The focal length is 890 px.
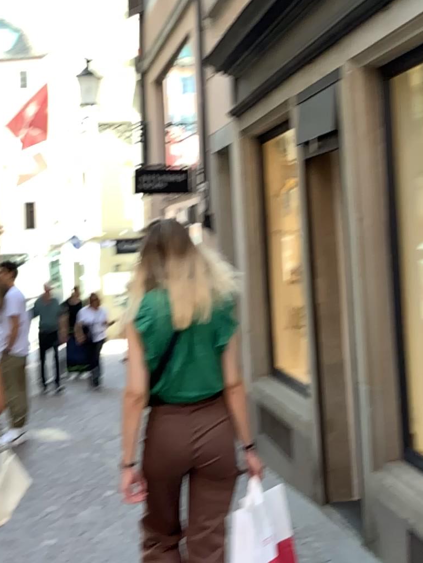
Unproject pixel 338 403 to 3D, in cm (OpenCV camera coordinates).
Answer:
(70, 66, 492)

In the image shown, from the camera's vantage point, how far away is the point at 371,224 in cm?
450

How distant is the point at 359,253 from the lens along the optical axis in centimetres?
453

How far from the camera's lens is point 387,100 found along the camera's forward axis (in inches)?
175

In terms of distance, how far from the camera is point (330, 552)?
4587mm

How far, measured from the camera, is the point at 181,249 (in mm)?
3187

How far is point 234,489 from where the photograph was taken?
3.23 meters

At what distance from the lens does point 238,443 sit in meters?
3.22

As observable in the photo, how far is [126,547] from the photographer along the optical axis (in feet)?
16.3

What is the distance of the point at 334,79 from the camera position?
4640 millimetres
